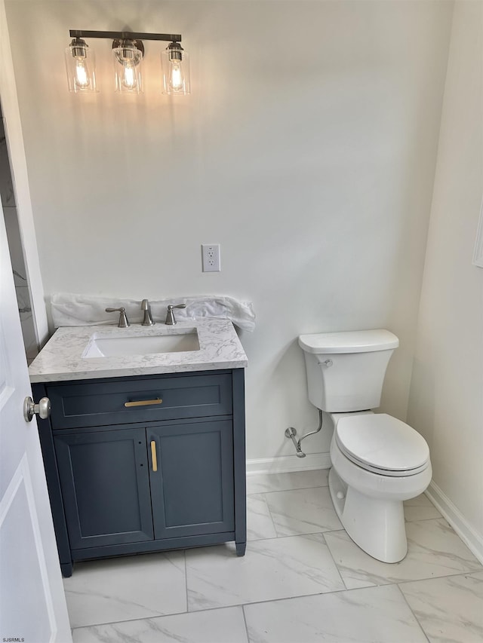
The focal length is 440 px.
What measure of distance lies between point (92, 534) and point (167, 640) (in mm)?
451

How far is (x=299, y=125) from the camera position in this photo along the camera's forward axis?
185cm

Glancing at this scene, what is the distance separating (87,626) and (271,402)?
1163 mm

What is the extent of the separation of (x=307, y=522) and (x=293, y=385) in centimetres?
62

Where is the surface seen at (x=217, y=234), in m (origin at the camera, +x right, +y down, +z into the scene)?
(-0.10, -0.38, 1.93)

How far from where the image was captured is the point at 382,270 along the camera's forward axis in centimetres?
210

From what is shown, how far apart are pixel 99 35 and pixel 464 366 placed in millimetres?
1909

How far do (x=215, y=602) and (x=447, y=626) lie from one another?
807 millimetres

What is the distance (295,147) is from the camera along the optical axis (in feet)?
6.15

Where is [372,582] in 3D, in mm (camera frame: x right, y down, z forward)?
(499, 994, 1686)

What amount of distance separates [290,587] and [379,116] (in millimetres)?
1930

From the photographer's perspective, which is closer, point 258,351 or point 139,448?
point 139,448

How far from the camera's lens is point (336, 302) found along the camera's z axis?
2.10 metres

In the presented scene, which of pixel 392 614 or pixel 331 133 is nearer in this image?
pixel 392 614

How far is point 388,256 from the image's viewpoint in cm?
208

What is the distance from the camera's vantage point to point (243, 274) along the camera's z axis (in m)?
1.99

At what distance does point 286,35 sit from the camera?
1.75 m

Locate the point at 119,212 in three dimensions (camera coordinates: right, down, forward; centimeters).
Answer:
(-51, -45, 184)

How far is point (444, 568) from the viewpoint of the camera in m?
1.74

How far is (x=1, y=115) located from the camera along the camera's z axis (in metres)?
1.50
